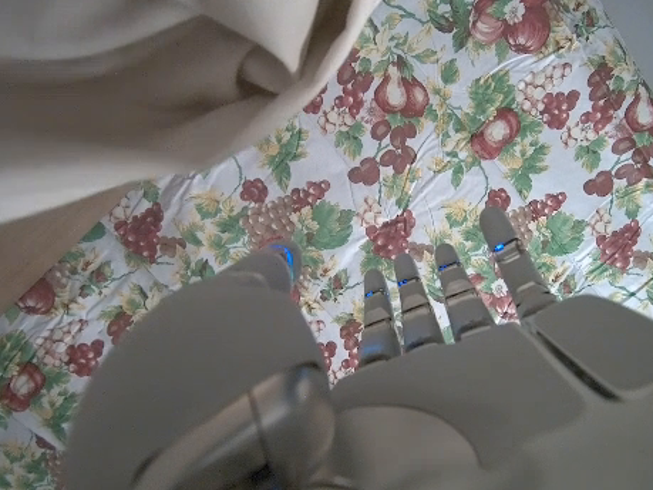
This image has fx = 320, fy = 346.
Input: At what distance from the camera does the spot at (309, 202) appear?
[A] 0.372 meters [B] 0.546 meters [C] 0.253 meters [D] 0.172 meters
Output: B
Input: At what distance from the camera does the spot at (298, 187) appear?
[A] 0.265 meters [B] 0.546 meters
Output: B
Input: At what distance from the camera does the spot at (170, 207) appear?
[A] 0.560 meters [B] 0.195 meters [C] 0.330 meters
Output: A
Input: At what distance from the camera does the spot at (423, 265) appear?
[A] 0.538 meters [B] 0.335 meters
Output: A
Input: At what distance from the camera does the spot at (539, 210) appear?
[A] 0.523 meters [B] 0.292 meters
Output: A
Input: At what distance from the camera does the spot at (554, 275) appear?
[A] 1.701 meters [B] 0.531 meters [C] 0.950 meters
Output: B
